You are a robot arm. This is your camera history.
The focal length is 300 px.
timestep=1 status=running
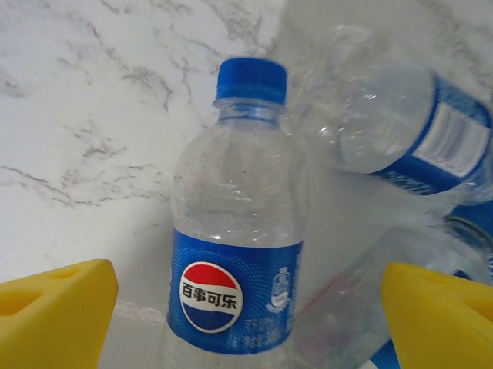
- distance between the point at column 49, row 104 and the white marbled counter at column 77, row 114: 12 mm
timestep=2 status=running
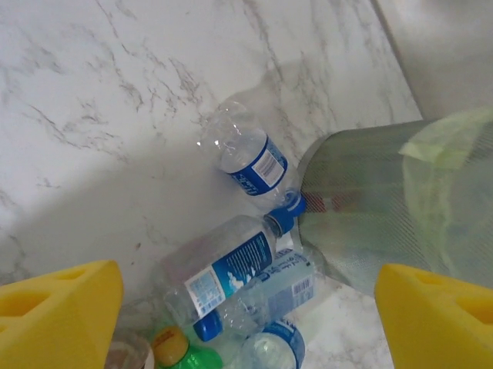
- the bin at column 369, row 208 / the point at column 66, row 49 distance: 302 mm
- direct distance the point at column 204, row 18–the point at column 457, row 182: 273 mm
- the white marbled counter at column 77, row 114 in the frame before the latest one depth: 141 mm
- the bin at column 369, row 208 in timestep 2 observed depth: 301 mm
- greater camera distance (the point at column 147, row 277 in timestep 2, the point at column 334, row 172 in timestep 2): The point at column 334, row 172 in timestep 2
